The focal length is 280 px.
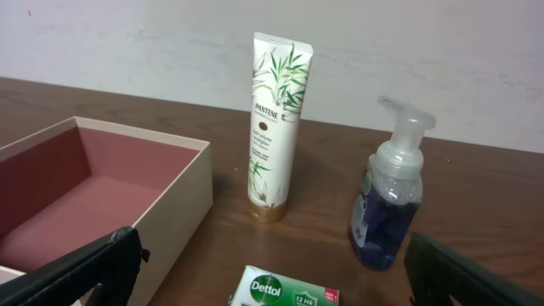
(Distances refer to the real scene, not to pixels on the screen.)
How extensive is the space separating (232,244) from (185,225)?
0.06 metres

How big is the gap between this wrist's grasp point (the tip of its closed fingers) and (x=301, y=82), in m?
0.18

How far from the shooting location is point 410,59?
0.52 meters

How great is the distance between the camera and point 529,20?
0.46 meters

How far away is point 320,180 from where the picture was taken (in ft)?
1.39

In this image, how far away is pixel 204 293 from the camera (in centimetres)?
25.5

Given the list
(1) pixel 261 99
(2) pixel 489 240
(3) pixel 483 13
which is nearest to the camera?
(1) pixel 261 99

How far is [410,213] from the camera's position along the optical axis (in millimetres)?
251

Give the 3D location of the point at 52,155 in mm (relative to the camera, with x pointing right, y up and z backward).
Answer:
(-256, -4, -322)

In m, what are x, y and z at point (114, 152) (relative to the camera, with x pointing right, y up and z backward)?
(-0.200, -0.001, -0.353)

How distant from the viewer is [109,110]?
588 millimetres

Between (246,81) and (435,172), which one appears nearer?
(435,172)

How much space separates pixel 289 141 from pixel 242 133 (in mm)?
268

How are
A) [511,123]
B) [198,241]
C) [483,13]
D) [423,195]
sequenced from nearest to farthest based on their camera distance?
[198,241] < [423,195] < [483,13] < [511,123]

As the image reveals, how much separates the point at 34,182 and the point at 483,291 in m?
0.40

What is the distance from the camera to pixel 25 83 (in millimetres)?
686

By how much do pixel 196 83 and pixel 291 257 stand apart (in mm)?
459

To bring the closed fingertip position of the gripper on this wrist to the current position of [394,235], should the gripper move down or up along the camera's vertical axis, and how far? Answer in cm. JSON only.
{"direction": "down", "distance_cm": 4.6}

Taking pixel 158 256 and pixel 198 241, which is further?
pixel 198 241

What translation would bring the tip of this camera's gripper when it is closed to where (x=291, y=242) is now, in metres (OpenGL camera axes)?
(0.025, -0.069, -0.220)

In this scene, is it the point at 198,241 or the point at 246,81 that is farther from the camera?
the point at 246,81

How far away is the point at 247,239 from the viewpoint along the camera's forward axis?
31.5 cm

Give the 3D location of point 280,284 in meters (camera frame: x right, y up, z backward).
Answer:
(0.009, -0.114, -0.237)

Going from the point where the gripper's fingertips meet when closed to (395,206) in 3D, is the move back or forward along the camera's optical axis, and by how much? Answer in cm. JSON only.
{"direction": "forward", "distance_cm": 15.3}

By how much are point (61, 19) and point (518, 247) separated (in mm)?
914

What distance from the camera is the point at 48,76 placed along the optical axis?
69.2 cm

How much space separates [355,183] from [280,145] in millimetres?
196
